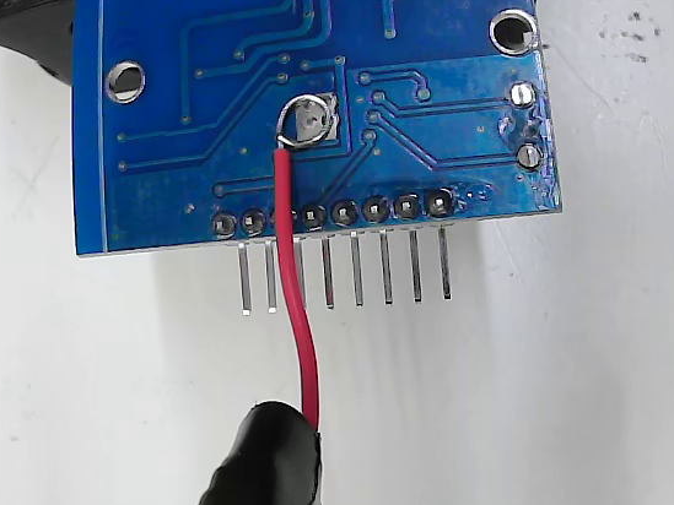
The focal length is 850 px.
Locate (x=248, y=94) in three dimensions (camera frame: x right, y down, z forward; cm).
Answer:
(-1.6, -2.8, 14.6)

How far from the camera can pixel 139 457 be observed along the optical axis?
0.755 feet

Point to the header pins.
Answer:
(355, 271)

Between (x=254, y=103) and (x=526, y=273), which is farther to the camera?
(x=526, y=273)

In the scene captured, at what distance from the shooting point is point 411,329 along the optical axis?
0.219m

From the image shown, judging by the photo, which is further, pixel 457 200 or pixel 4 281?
pixel 4 281

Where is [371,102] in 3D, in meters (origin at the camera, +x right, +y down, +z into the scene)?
(0.006, -0.025, 0.142)

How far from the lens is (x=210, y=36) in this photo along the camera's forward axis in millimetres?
147

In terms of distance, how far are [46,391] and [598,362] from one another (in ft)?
0.519

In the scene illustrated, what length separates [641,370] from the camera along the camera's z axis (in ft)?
0.681

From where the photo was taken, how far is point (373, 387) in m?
0.220

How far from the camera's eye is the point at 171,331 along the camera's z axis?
0.230 metres

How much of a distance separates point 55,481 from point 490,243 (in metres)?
0.146

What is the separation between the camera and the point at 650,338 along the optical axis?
208 millimetres

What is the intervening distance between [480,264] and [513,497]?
63 mm

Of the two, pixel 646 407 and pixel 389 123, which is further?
pixel 646 407

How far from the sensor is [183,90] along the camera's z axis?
0.148 metres

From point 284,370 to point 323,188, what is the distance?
0.303 feet
